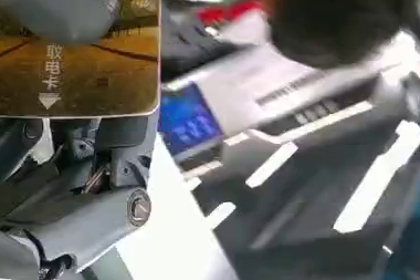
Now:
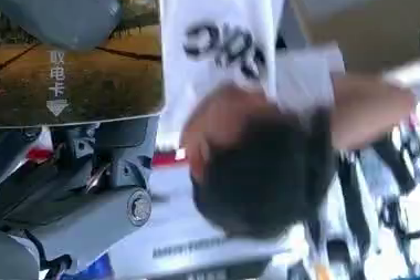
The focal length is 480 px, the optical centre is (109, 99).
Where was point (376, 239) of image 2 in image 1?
out of view
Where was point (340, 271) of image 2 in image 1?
out of view
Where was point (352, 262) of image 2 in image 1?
out of view
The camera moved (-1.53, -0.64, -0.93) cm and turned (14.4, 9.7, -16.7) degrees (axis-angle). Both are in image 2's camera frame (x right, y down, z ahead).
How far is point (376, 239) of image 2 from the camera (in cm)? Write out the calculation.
In image 1: out of view, so can't triangulate
Estimated depth ≈ 174.1 cm
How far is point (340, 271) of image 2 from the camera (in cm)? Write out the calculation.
In image 1: out of view, so can't triangulate
Estimated depth ≈ 167.6 cm
